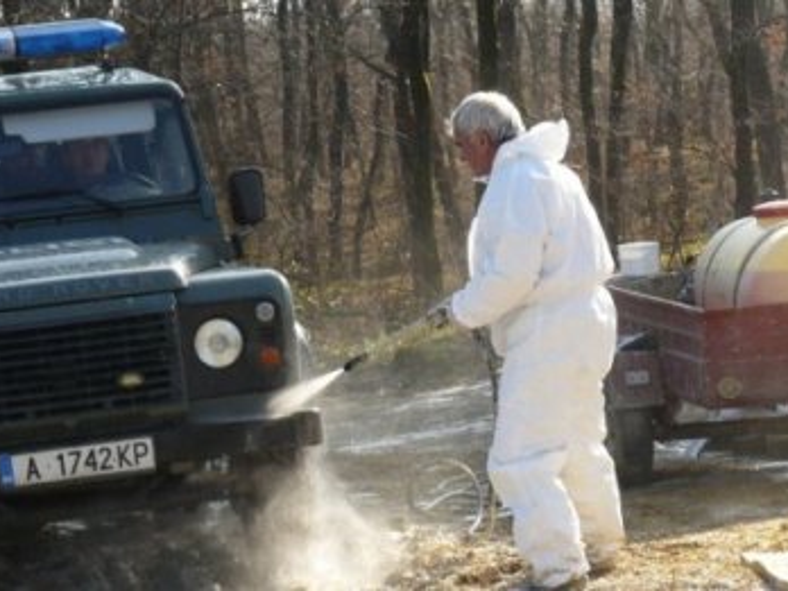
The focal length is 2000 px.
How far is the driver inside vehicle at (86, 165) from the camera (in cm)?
901.6
